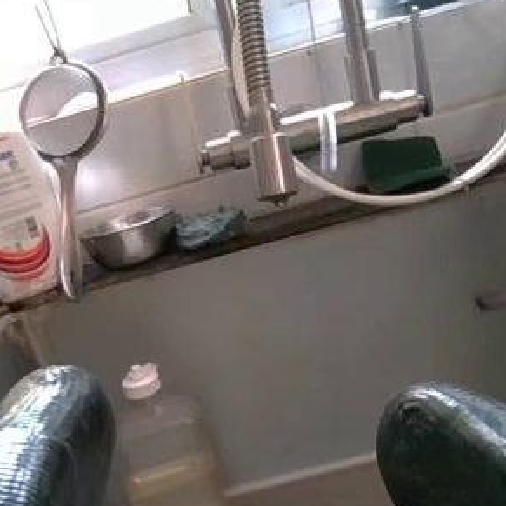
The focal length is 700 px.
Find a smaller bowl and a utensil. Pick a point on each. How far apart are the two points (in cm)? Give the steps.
Smaller bowl: pixel (131, 239), depth ≈ 56.9 cm
Utensil: pixel (61, 108), depth ≈ 58.3 cm
Difference in the image plane ≈ 12.6 cm
Depth difference = 58.3 − 56.9 = 1.4 cm
Distance = √(difference in the image plane² + depth difference²) = √(12.6² + 1.4²) = 12.7 cm
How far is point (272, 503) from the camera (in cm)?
61.9
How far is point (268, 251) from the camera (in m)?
0.57
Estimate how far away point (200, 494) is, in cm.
57.0
